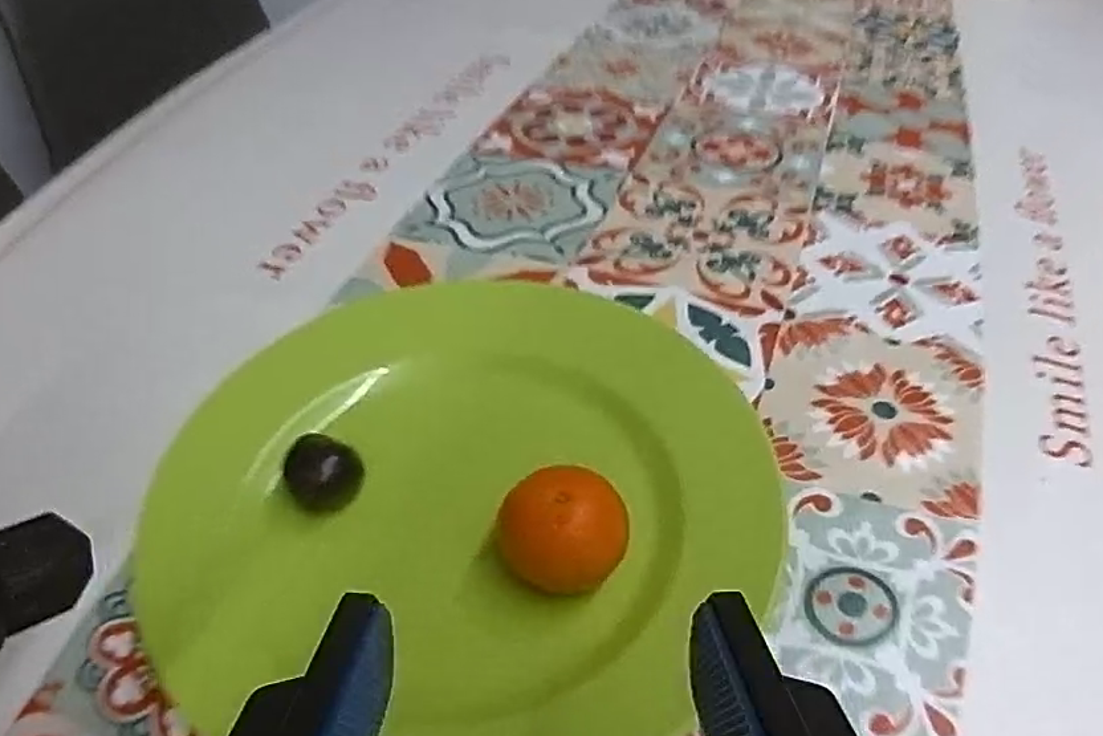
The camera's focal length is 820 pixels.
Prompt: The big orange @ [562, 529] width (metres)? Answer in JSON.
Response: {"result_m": 0.040}

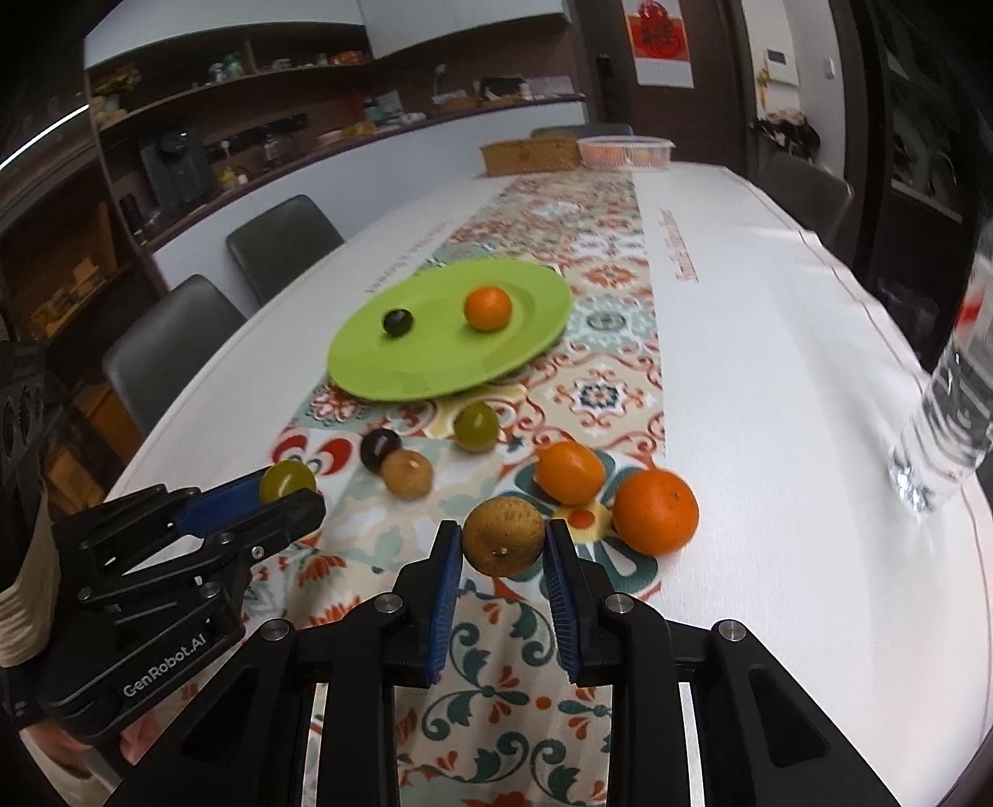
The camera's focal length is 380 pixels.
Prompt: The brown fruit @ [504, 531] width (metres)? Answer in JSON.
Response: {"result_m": 0.025}

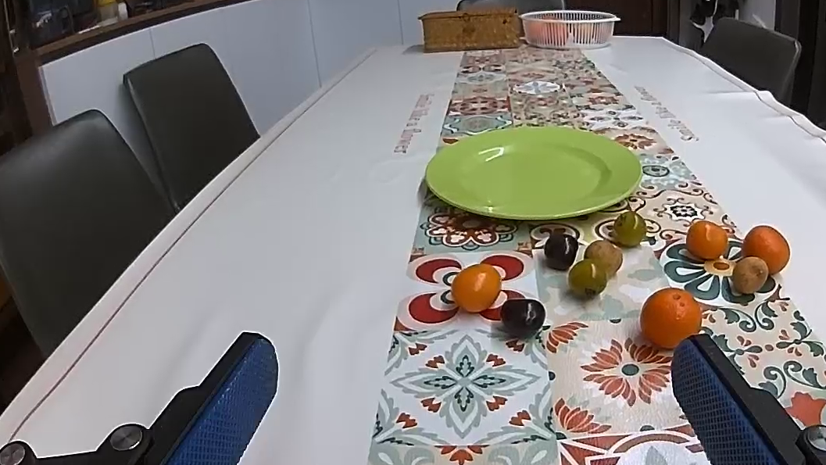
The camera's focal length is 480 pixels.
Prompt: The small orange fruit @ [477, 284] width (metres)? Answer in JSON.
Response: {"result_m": 0.033}

